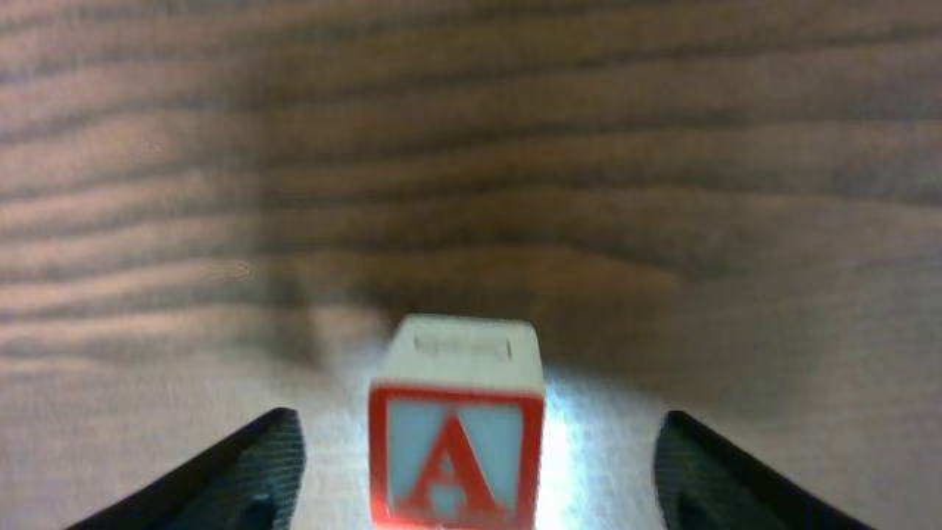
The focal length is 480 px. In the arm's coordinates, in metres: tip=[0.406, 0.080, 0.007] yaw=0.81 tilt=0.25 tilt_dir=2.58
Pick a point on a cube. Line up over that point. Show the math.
Cube: pixel (457, 389)
Going straight down, the gripper lands at: (468, 435)
Gap right in the picture ≈ -0.001 m
Gap up in the picture ≈ 0.016 m
Picture right, in the arm's axes = (cos(yaw), sin(yaw)) = (cos(0.81), sin(0.81)) = (0.689, 0.724)
Picture up, in the arm's axes = (-sin(yaw), cos(yaw)) = (-0.724, 0.689)
Move = gap right × picture right + gap up × picture up = -0.001 × (0.689, 0.724) + 0.016 × (-0.724, 0.689) = (-0.012, 0.010) m
Target = tip + move = (0.406, 0.080) + (-0.012, 0.010) = (0.394, 0.090) m
Length of the move = √((-0.012)² + 0.010²) = 0.016 m
Lined up before the move (within 0.02 m)? 0.016 < 0.02, so yes
